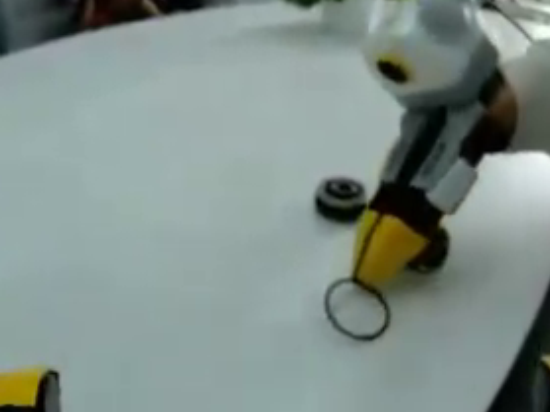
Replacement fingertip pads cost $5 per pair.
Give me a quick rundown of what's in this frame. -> A white and dark gripper with yellow tips is reaching down over a pale table and touching a thin dark ring. A small round black and grey object sits on the table next to it. Parts of other yellow and black pieces show at the bottom left and right edges.
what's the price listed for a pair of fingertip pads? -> $5 per pair
Length of the straight line joining point (64, 387) and the table located at (357, 312)? (in inches) -> 7.2 inches
From where this photo was taken, how far away is the table located at (357, 312)? (in inches) -> 10.1 inches
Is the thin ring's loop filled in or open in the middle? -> Open in the middle
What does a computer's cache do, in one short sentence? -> It keeps frequently used data close by so it can be accessed faster.
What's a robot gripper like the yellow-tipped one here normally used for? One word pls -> Grasping
